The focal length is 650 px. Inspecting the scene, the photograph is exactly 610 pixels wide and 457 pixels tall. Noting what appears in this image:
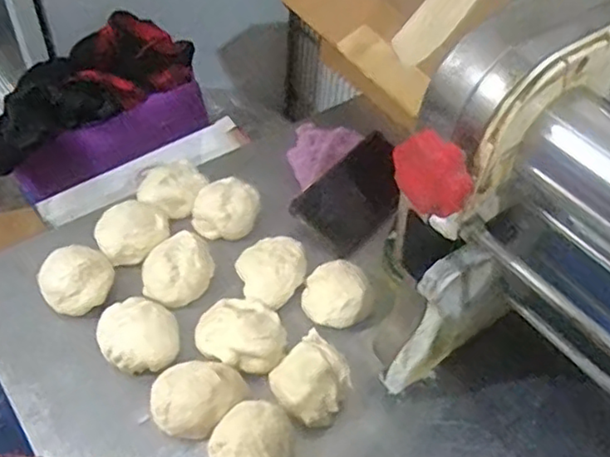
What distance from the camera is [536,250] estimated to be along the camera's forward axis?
1.712 ft

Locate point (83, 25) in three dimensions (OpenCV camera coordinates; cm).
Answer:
(-48.6, -44.6, 142.0)

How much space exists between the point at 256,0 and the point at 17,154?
808 millimetres

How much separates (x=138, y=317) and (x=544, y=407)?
0.375 m

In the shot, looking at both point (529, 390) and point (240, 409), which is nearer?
point (240, 409)

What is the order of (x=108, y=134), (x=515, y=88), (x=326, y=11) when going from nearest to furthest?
(x=515, y=88)
(x=326, y=11)
(x=108, y=134)

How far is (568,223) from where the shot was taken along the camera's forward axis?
0.372 m

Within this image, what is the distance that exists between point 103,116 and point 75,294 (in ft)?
1.498

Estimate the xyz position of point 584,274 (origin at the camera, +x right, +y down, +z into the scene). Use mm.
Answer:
(221, 36, 511)

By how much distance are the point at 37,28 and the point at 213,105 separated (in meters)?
0.444

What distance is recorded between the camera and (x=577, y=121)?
356mm

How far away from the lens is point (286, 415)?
54.6 cm

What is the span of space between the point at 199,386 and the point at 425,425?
0.656 ft

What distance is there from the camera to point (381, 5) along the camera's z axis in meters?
0.736

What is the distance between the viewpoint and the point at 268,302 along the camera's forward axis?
2.026 ft

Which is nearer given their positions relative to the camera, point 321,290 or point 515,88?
point 515,88

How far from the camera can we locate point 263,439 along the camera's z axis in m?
0.509

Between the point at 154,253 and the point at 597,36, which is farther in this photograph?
the point at 154,253

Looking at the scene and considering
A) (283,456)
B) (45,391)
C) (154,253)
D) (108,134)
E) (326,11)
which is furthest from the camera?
(108,134)

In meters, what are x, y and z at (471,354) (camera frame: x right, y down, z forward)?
(0.156, 0.118, 0.608)

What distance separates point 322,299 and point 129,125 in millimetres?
544

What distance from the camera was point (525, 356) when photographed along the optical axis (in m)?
0.605

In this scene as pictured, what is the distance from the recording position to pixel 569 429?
0.578 metres
